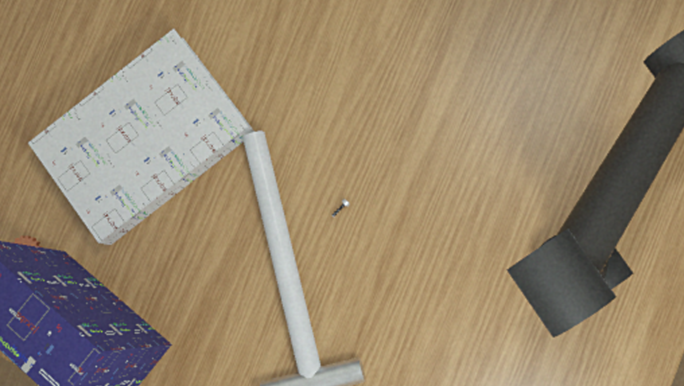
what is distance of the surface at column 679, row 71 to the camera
Approximately 84cm.

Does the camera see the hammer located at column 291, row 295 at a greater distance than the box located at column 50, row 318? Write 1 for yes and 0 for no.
1

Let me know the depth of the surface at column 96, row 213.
I'd say 104cm.

